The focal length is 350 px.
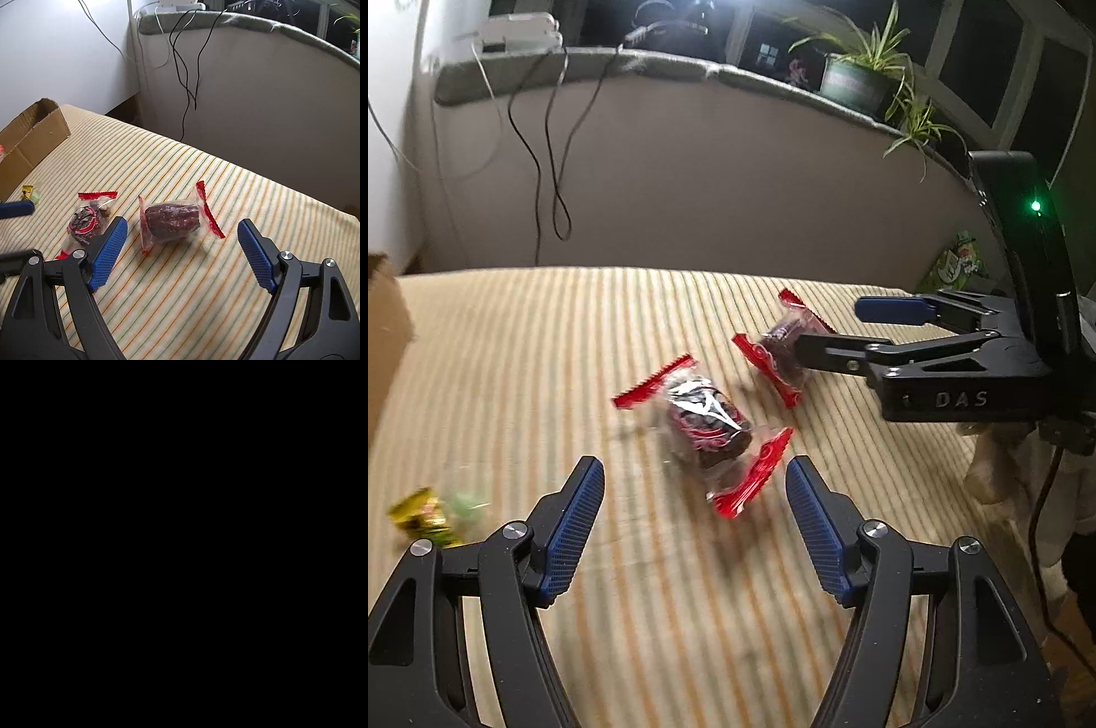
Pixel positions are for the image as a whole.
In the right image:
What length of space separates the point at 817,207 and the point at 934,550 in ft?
2.15

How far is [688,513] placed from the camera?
0.503 ft

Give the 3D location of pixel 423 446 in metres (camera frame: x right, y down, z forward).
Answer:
(-0.159, 0.043, 0.121)

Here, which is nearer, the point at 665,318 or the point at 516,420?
the point at 516,420

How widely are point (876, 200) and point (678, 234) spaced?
0.42m

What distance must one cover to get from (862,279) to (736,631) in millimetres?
818

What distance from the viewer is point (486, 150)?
354 millimetres

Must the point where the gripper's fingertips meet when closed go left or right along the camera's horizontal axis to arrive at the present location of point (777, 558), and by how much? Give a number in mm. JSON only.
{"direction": "right", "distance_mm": 38}

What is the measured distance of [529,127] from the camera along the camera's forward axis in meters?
0.36

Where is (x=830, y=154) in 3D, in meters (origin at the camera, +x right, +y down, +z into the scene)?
(0.191, -0.382, 0.529)

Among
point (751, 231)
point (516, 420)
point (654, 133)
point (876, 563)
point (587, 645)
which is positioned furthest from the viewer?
point (751, 231)

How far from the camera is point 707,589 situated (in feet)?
0.43

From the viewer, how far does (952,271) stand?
30.28 inches

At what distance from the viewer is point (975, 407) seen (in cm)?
10.3

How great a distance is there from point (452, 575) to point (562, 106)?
550mm

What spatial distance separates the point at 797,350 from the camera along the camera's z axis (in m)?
0.18

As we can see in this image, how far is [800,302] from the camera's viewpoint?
242mm

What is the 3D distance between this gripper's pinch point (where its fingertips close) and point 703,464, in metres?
0.03

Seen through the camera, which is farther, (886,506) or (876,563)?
(886,506)

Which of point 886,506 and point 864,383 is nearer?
point 886,506

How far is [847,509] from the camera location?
0.284 feet

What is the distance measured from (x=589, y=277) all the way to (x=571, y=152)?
331 millimetres

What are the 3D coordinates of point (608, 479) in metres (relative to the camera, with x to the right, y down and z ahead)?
(-0.059, 0.056, 0.152)

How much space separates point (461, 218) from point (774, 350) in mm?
574

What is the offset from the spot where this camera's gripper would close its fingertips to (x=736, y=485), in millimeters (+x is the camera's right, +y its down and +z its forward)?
(17, 18, 22)

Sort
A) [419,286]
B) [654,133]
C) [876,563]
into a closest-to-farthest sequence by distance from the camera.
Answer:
[876,563], [419,286], [654,133]

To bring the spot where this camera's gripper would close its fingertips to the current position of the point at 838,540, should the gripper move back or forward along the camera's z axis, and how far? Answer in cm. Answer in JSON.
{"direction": "back", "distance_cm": 5.3}
